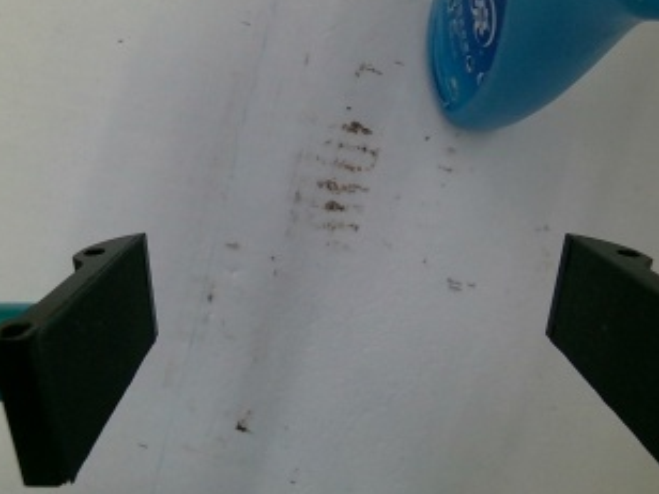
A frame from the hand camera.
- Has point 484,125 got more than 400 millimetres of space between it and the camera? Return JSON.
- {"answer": false}
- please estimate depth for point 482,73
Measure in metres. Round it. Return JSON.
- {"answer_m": 0.20}
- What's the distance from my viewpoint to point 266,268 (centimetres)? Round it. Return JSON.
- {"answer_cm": 26}
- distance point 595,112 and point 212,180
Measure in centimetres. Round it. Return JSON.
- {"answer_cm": 22}
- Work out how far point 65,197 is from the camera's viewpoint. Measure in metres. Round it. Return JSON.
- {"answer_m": 0.25}
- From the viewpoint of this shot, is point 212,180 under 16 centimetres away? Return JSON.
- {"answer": false}
